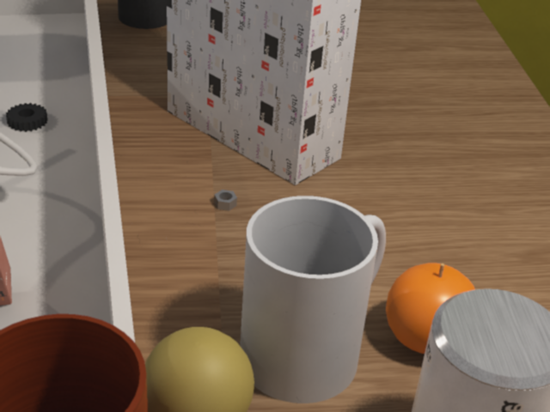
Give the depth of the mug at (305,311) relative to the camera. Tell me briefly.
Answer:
Somewhere near 52.8 cm.
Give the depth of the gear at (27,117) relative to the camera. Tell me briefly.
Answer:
Somewhere near 80.2 cm.
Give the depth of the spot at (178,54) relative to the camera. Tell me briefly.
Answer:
Somewhere near 80.0 cm.
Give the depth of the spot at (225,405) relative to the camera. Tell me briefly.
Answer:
Somewhere near 51.2 cm.
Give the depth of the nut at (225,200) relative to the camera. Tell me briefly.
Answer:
Somewhere near 72.9 cm.
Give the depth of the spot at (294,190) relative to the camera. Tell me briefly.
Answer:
Somewhere near 76.0 cm.
